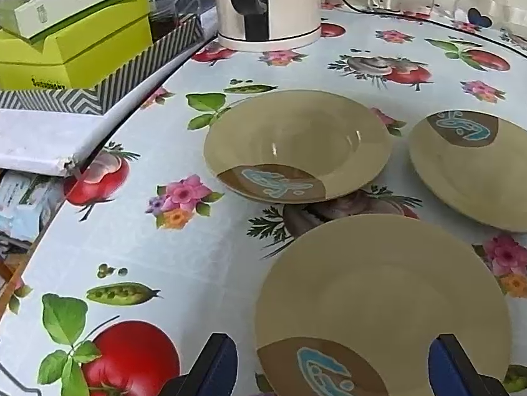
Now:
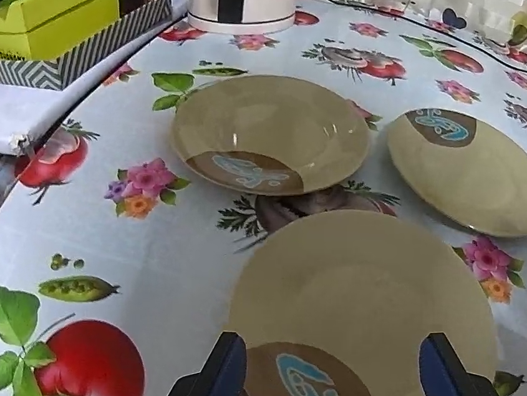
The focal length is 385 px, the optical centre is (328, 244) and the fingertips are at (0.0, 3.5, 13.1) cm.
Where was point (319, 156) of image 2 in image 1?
[341, 164]
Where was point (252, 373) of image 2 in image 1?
[273, 366]
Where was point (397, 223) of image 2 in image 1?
[416, 225]
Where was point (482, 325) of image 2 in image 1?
[499, 321]
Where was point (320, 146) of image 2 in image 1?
[343, 154]
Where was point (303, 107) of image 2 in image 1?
[327, 119]
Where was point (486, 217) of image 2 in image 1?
[507, 214]
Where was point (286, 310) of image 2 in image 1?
[307, 309]
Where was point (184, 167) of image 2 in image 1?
[217, 181]
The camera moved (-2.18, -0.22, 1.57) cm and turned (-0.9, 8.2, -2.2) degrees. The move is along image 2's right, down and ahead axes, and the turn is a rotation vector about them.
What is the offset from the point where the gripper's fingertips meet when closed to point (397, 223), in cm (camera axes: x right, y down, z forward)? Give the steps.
Same point in image 1: (416, 225)
Lens distortion: small
Corrected for the turn = (416, 225) rotated by (0.9, -8.2, 2.2) degrees = (360, 222)
Parallax in x = 360 - 397 = -37 px
Pixels from centre = 360 - 328 = 32 px
Depth = (focal length * move right - pixels from centre * move ahead) / parallax = (385 * (-2.18) - 32 * 1.57) / (-37) = (-839.3 - 50.24) / (-37) = -889.54 / (-37) = 24.0 cm
Right of the camera = (x - centre x) * depth / focal length = (397 - 328) * 24.0 / 385 = 4.3 cm
Down from the camera = (y - centre y) * depth / focal length = (223 - 244) * 24.0 / 385 = -1.3 cm
Offset = (right, down, depth) - fingertips = (4.3, -1.3, 24.0) - (0.0, 3.5, 13.1) = (4.3, -4.8, 10.9) cm
Would closing now pinch that exact spot? no
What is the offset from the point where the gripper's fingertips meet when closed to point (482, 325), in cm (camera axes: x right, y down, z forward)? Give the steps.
Same point in image 1: (499, 321)
Lens distortion: significant, but it mostly cancels in the depth
Corrected for the turn = (499, 321) rotated by (0.9, -8.2, 2.2) degrees = (433, 316)
Parallax in x = 433 - 482 = -49 px
Pixels from centre = 433 - 328 = 105 px
Depth = (focal length * move right - pixels from centre * move ahead) / parallax = (385 * (-2.18) - 105 * 1.57) / (-49) = (-839.3 - 164.85) / (-49) = -1004.15 / (-49) = 20.5 cm
Right of the camera ~ 8.8 cm
Down from the camera ~ 4.6 cm
Offset = (right, down, depth) - fingertips = (8.8, 4.6, 20.5) - (0.0, 3.5, 13.1) = (8.8, 1.1, 7.4) cm
Would closing now pinch that exact spot? no
